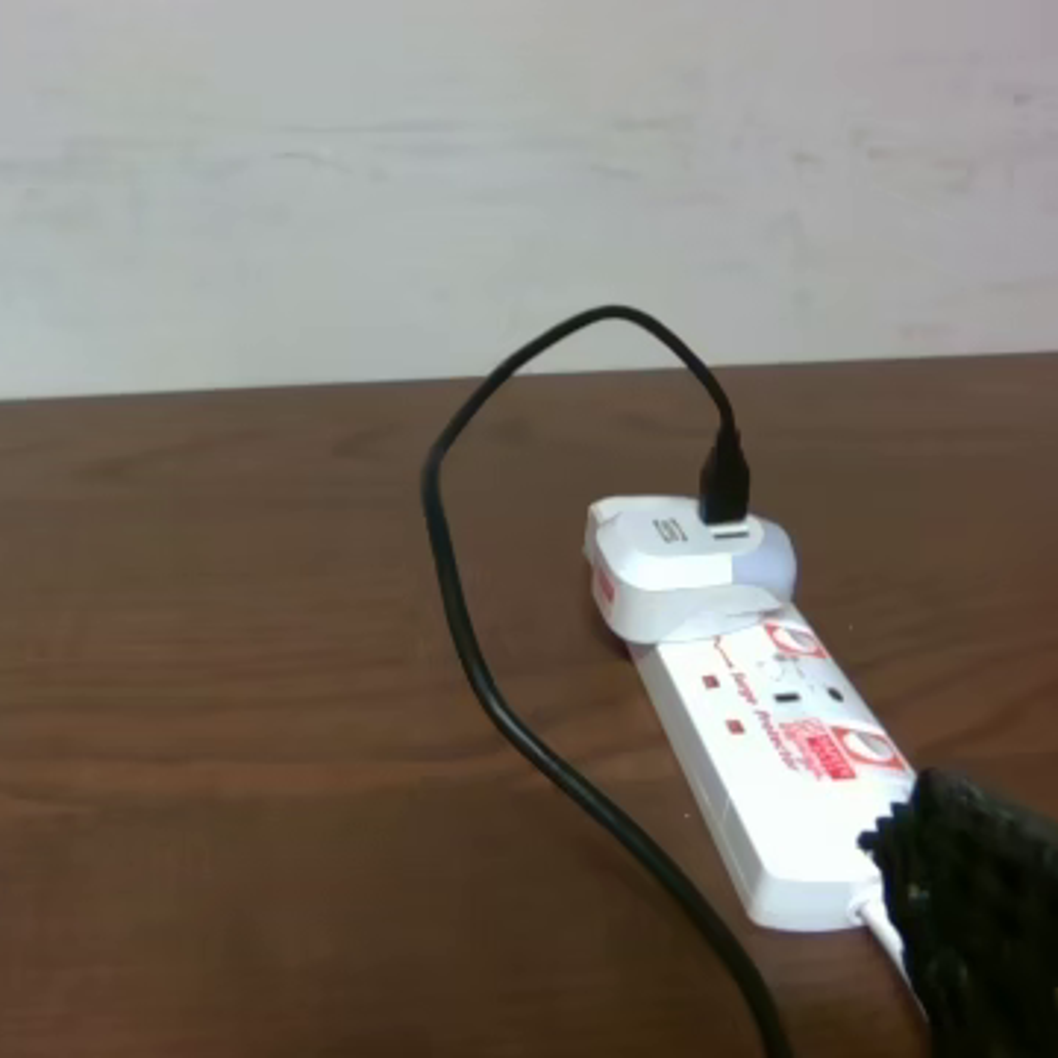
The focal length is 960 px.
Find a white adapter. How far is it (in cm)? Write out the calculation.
Pixel: (692, 577)
Opposite edges: (595, 570), (794, 570)
Size in pixels = 794 - 595 = 199 px
True size ≈ 7.0 cm
Depth = focal length * true size / size in pixels = 960 * 7.0 / 199 = 33.8 cm
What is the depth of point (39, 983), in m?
0.26
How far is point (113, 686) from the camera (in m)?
0.37
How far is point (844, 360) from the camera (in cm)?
62.5
